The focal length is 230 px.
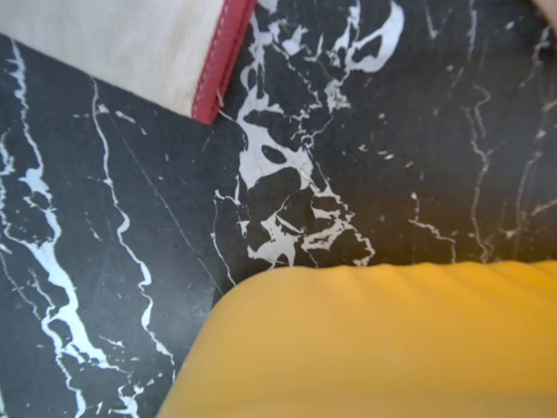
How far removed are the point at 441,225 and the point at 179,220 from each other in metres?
0.102

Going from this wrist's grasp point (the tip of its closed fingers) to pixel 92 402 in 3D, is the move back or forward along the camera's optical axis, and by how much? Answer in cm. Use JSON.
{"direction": "forward", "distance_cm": 1.8}

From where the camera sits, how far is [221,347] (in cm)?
6.5

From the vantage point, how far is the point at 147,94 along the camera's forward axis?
0.072m

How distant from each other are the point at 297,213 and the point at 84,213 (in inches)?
3.27

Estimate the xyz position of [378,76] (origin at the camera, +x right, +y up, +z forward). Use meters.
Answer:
(0.034, 0.042, 0.079)

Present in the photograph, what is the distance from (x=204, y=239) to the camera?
93 mm

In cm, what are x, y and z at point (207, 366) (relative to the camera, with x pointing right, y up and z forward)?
(-1.9, -3.9, 6.1)

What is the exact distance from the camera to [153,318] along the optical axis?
0.102 metres

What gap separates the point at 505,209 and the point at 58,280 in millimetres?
182

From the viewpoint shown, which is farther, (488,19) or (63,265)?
(63,265)

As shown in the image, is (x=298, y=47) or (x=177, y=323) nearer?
(x=298, y=47)

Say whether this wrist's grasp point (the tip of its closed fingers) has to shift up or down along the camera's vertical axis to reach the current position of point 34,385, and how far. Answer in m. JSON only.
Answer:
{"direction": "down", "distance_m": 0.032}

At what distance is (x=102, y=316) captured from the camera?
102 mm

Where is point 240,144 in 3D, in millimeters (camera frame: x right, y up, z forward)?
(-14, 22, 84)

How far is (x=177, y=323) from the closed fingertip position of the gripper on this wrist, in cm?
4.3

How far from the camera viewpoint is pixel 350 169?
0.087m

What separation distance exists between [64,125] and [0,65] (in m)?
0.026

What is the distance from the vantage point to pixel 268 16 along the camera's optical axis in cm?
7.4

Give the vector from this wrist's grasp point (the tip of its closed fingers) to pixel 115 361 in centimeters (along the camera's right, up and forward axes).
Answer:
(-7.4, -1.8, 1.2)

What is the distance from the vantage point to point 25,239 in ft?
0.302

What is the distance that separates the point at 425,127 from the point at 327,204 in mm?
43

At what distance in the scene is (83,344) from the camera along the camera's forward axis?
0.106m

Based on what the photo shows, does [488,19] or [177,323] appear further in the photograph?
[177,323]

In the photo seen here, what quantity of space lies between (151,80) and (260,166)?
0.042 meters
